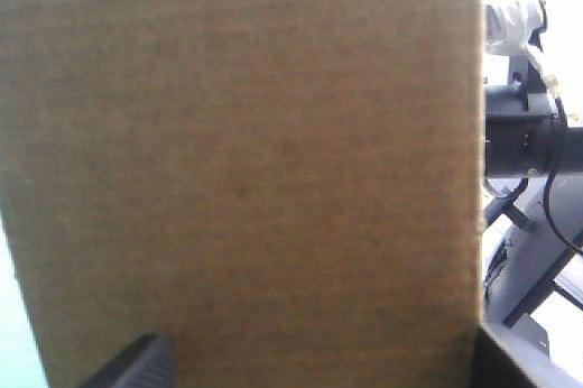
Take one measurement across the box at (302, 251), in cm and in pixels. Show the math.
Real size ≈ 9.4 cm
Opposite edges: (11, 251), (479, 251)
Size in pixels = 479 − 11 = 468 px
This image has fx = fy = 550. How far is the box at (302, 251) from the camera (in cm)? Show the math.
Distance = focal length × real size / size in pixels = 550 × 9.4 / 468 = 11.0 cm
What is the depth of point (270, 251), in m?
0.112
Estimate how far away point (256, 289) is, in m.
0.114
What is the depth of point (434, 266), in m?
0.111
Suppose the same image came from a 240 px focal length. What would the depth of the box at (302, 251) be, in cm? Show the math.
Distance = focal length × real size / size in pixels = 240 × 9.4 / 468 = 4.8 cm
